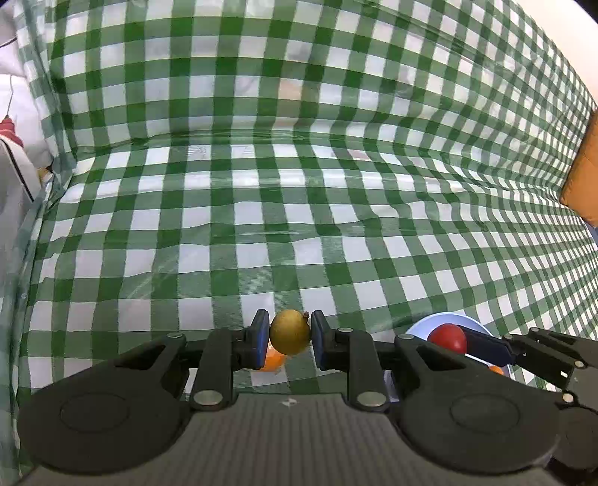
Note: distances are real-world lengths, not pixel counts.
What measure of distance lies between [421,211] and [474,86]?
0.287m

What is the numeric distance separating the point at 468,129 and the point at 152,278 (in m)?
0.592

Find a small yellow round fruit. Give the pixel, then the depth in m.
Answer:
(289, 332), 0.130 m

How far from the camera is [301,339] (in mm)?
131

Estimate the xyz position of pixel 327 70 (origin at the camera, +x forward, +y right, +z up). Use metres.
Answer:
(0.331, 0.051, 0.251)

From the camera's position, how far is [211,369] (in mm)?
73

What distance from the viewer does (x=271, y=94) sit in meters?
0.344

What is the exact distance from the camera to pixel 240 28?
0.259 meters

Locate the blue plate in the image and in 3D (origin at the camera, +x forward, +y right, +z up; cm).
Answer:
(418, 327), at (25.7, 13.1, -8.1)

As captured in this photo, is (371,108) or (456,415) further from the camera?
(371,108)

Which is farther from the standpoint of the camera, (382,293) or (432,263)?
(432,263)

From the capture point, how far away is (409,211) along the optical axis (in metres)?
0.377

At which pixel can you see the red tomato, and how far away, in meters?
(446, 336), 0.160 meters

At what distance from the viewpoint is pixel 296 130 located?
39.7cm

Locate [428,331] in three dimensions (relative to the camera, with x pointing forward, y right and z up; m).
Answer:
(0.265, 0.148, -0.089)

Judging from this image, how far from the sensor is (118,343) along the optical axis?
208 millimetres

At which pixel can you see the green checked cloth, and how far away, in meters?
[299, 224], 0.326 meters

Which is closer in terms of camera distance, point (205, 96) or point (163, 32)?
point (163, 32)

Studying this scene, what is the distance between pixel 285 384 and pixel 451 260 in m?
0.277

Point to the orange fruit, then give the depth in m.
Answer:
[274,360], 0.221 m

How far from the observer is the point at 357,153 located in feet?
1.383

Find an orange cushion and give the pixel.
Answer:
(583, 175)

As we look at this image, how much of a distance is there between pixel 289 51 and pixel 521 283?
1.690ft
